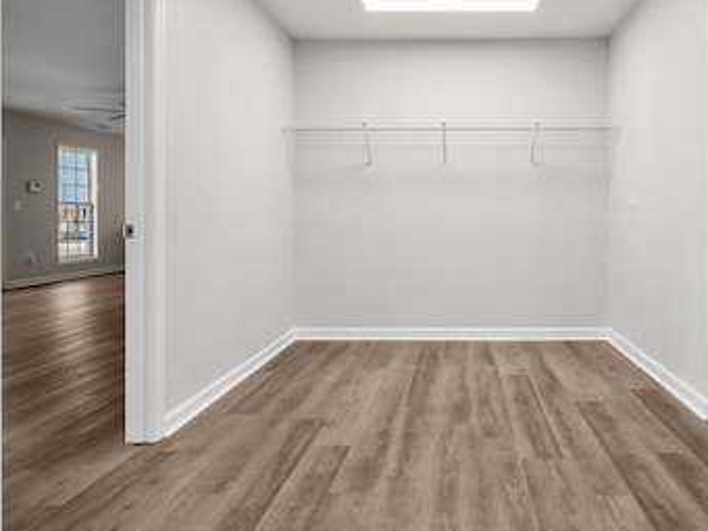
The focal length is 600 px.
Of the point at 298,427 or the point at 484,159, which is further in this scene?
the point at 484,159

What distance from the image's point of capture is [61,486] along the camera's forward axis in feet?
7.91

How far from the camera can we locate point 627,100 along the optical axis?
4.01 meters

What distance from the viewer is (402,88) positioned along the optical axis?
15.6ft

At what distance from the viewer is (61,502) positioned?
227 centimetres

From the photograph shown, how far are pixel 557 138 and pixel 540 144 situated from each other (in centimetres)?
14

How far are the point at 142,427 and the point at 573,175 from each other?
3502 millimetres

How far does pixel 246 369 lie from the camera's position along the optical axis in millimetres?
3896

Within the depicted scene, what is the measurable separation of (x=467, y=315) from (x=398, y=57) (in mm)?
2166

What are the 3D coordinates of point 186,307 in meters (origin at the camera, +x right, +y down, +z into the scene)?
(-0.78, 0.19, 3.06)

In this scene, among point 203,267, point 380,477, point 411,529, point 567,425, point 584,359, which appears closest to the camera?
point 411,529

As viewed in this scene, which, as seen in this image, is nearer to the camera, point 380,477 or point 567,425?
point 380,477

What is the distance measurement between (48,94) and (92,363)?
4.89 meters

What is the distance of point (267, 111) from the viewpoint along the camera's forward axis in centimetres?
430

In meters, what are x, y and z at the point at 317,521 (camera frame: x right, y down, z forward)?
(-0.10, 0.81, 1.98)

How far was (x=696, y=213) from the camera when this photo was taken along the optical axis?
277 cm

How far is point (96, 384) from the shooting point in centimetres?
384

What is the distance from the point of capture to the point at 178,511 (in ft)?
7.01

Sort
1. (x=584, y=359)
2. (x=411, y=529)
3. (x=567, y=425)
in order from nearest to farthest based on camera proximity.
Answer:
(x=411, y=529)
(x=567, y=425)
(x=584, y=359)

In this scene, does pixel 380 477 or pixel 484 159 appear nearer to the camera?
pixel 380 477

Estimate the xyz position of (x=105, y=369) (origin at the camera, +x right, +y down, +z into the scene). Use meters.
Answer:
(-1.57, 0.67, 4.21)

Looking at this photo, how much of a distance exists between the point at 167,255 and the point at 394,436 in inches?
51.5

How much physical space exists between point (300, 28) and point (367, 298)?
7.11 ft
